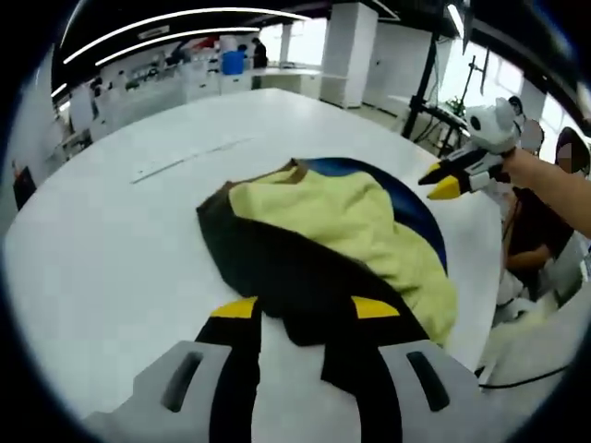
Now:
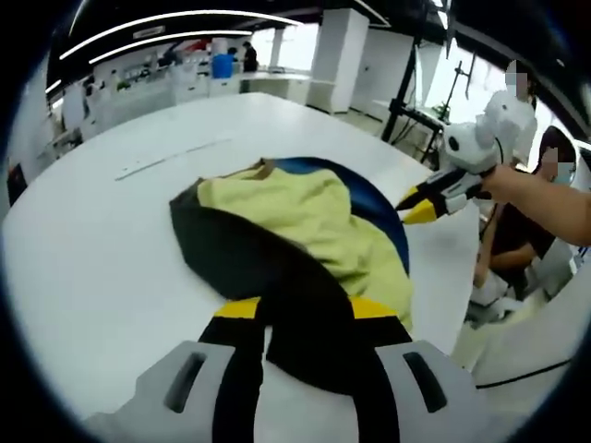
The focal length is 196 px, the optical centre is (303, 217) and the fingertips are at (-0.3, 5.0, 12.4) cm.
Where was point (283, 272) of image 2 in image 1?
[334, 285]
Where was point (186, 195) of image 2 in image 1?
[213, 200]
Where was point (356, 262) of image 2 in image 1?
[411, 274]
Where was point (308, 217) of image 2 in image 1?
[354, 226]
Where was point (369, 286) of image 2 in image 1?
[420, 296]
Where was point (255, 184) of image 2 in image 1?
[290, 188]
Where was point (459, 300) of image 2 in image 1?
[486, 303]
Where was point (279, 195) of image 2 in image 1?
[319, 201]
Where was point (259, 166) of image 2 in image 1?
[291, 168]
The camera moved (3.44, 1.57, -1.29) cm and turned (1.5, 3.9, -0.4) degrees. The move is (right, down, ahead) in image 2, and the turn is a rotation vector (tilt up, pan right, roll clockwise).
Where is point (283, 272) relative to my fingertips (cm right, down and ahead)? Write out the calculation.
Same point in image 1: (334, 285)
Lens distortion: too large to triangulate
Depth by eye ~ 14.1 cm
Right of the camera ~ -1.5 cm
Down from the camera ~ 4.1 cm
From the fingertips = (right, down, depth) - fingertips = (-1.5, 4.1, 14.1) - (-0.3, 5.0, 12.4) = (-1.2, -0.9, 1.7) cm
Between the fingers? no
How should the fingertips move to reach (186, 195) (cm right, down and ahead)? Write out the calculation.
Same point in image 1: (213, 200)
Lens distortion: too large to triangulate
Depth by eye ~ 24.3 cm
Right of the camera ~ -16.7 cm
Down from the camera ~ -3.2 cm
From the fingertips = (right, down, depth) - fingertips = (-16.7, -3.2, 24.3) - (-0.3, 5.0, 12.4) = (-16.4, -8.2, 11.9) cm
Between the fingers? no
